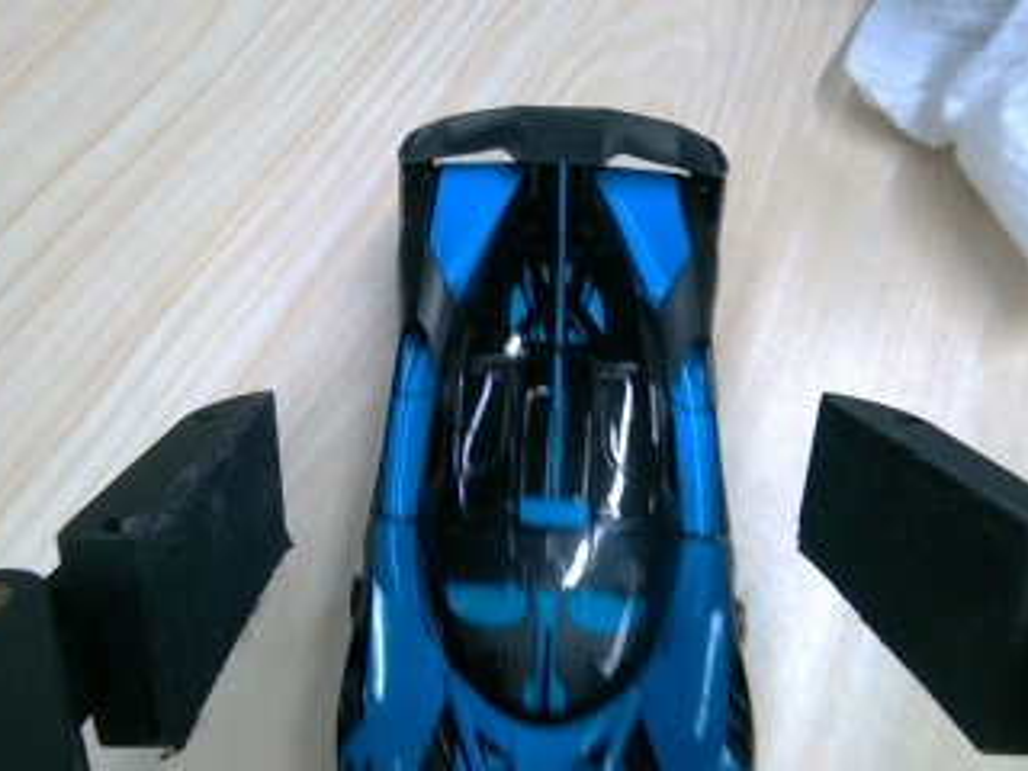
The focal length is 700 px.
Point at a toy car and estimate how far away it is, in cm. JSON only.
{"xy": [544, 640], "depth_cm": 11.5}
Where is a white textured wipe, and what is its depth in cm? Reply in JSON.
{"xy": [1019, 81], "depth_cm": 15.9}
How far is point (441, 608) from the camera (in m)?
0.119
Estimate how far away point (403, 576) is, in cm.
12.0
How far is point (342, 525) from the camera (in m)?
0.148
